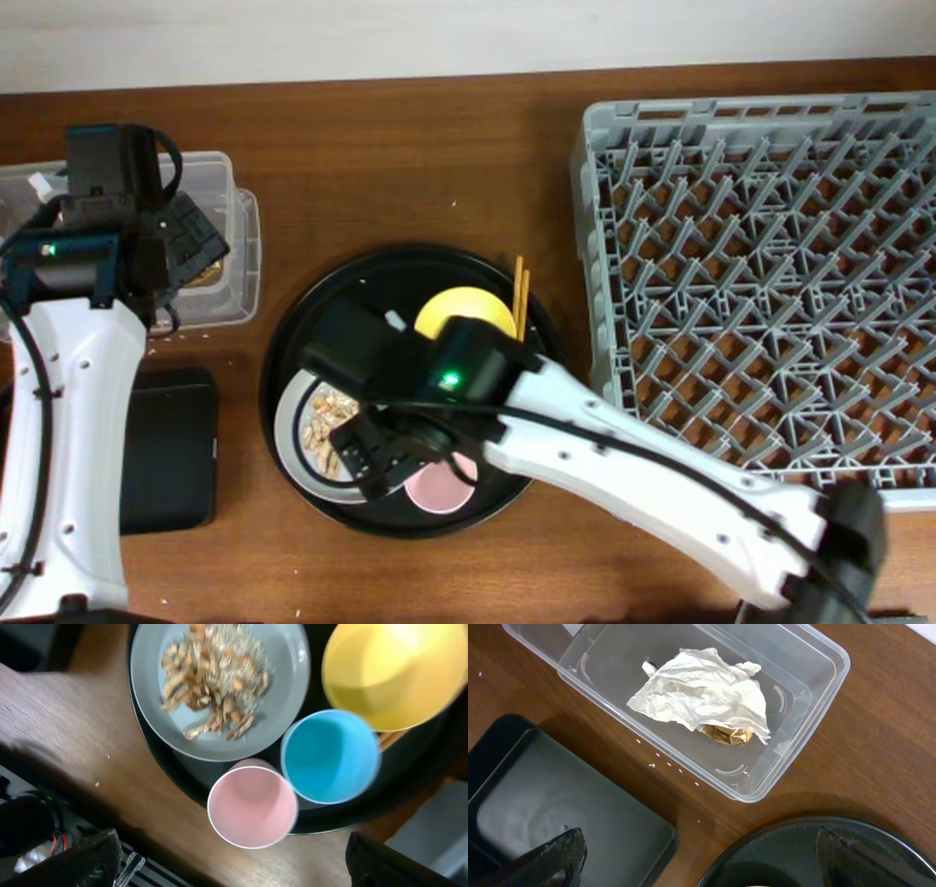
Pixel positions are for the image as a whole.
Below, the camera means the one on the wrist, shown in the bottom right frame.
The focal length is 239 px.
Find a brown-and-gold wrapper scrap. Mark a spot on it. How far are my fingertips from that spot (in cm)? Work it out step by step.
Where the fingertips would meet: pixel (700, 839), depth ~ 9.5 cm
Brown-and-gold wrapper scrap: pixel (728, 734), depth ~ 29.9 cm
Forward = object depth - fingertip depth = 29.9 - 9.5 = 20.4 cm
Right of the fingertips ~ 3.3 cm
Down from the fingertips ~ -6.1 cm
Distance = sqrt(forward**2 + right**2 + down**2) = sqrt(20.4**2 + 3.3**2 + (-6.1)**2) = 21.5 cm
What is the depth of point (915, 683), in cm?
34.8
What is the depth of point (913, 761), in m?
0.333
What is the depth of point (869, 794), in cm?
32.6
